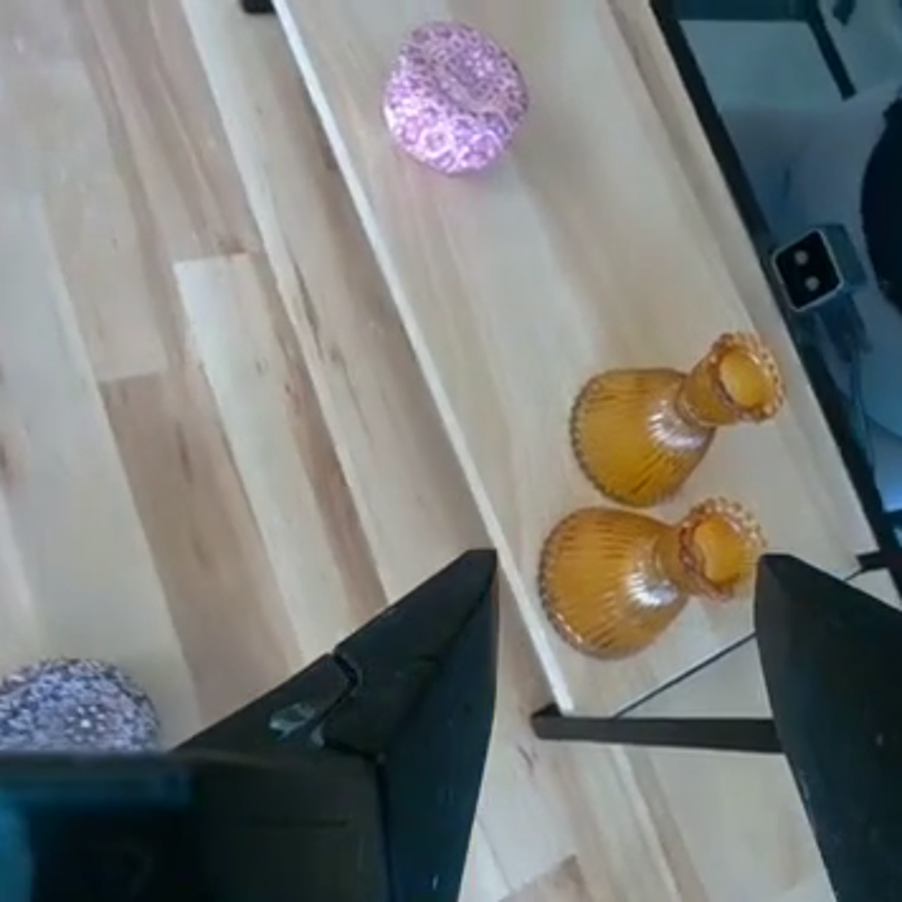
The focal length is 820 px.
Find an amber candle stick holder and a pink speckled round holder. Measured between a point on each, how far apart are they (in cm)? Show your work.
Amber candle stick holder: pixel (649, 414), depth ≈ 37.5 cm
Pink speckled round holder: pixel (459, 97), depth ≈ 36.9 cm
Difference in the image plane ≈ 16.7 cm
Depth difference = 37.5 - 36.9 = 0.6 cm
Total distance = √(difference in the image plane² + depth difference²) = √(16.7² + 0.6²) = 16.7 cm
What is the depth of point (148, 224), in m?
0.38
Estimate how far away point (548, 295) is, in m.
0.41
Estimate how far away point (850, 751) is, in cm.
8.1
